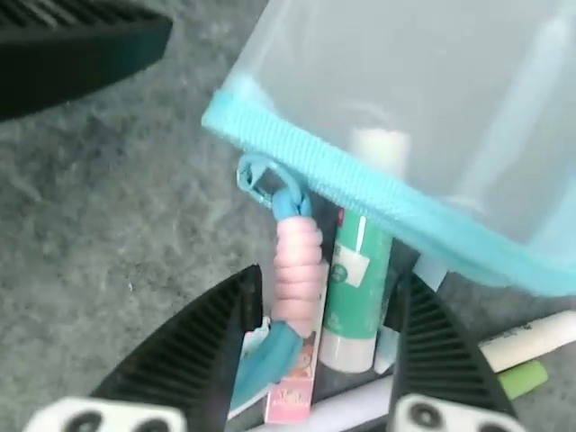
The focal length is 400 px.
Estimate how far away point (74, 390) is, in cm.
15.1
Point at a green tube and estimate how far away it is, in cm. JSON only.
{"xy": [353, 288], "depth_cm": 13.8}
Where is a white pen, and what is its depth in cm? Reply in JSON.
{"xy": [540, 336], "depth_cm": 15.7}
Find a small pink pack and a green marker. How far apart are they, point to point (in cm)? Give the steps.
Small pink pack: at (288, 396), depth ≈ 14.3 cm
Green marker: at (524, 379), depth ≈ 15.8 cm
Difference across the image ≈ 9.1 cm
Depth difference = 15.8 − 14.3 = 1.5 cm
Total distance = √(difference across the image² + depth difference²) = √(9.1² + 1.5²) = 9.2 cm
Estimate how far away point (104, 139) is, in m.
0.139
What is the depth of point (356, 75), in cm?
14.2
